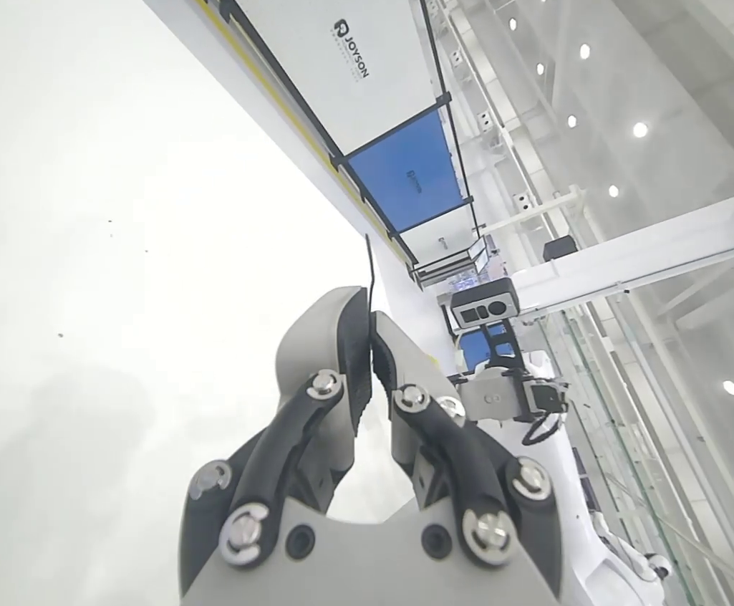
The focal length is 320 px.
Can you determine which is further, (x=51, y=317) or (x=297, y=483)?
(x=51, y=317)

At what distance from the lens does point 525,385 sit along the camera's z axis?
0.285m

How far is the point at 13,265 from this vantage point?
0.164m

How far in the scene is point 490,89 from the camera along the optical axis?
177.92 inches

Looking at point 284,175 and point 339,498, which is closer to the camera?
point 339,498

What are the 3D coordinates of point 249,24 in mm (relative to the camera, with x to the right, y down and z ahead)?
(-549, -1303, 1460)

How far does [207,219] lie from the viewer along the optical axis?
0.307m

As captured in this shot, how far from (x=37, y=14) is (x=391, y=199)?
8.568ft

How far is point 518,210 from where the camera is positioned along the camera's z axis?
4291 millimetres

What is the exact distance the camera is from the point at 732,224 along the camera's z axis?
253.4 cm

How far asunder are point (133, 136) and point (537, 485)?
1.109 feet

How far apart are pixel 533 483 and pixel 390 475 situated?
50.1cm

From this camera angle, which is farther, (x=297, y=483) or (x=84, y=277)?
(x=84, y=277)

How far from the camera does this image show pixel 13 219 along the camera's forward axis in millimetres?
169

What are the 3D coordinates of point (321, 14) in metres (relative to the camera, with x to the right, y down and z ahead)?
(-0.216, -1.361, 1.474)

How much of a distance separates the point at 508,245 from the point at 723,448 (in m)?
3.197

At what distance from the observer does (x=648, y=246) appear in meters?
2.774
